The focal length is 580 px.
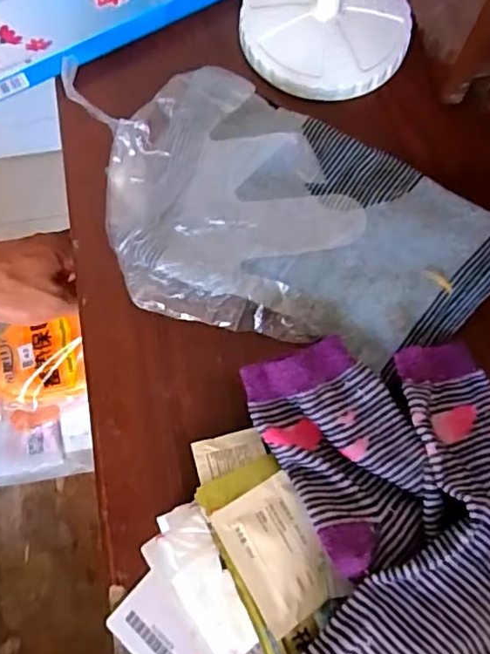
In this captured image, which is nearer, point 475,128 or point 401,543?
point 401,543

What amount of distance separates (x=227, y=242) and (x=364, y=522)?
0.582 feet

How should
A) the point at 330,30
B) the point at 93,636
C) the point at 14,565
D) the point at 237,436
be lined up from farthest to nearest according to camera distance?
1. the point at 14,565
2. the point at 93,636
3. the point at 330,30
4. the point at 237,436

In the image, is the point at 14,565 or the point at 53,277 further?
the point at 14,565

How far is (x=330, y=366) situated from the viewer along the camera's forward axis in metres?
0.326

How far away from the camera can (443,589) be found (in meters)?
0.296

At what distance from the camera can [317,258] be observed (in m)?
0.359

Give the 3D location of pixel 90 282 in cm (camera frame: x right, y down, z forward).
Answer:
(-10.3, -3.0, 38.4)

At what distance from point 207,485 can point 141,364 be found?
0.301 feet

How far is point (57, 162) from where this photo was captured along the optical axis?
1.221 metres

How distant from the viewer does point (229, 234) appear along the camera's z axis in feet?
1.172

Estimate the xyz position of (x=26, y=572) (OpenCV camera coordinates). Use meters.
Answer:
(-0.201, 0.225, 0.536)

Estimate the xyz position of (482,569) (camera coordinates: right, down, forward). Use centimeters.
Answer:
(12.2, 12.5, 30.5)

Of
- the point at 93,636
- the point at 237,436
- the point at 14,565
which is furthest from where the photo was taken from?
the point at 14,565

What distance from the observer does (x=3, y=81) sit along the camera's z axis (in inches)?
15.92

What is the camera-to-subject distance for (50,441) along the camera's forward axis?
532 mm

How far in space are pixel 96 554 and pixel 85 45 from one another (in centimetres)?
41.8

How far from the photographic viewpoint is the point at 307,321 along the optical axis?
0.362 meters

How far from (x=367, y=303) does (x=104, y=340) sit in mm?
168

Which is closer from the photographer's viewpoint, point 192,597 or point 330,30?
point 192,597

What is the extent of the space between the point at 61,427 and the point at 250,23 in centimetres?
37.6

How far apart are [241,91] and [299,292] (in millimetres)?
150

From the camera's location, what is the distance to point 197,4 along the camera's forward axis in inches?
16.98
